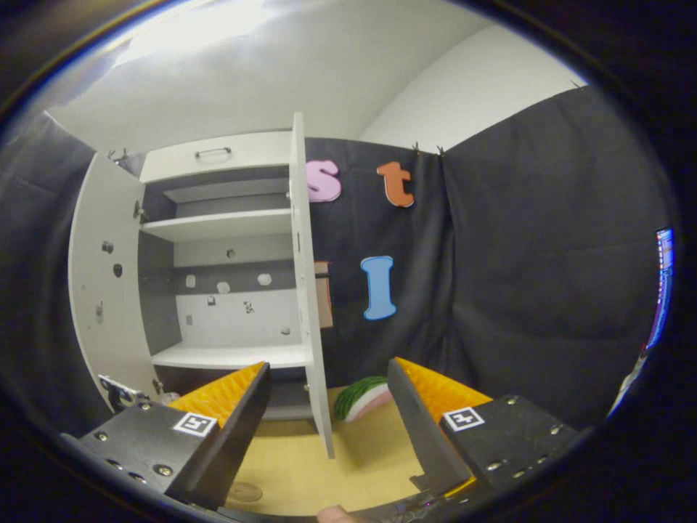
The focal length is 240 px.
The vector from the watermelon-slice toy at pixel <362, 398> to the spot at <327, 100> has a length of 277 cm.
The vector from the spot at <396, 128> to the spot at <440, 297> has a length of 185 cm.
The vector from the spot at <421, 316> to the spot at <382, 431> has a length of 63 cm.
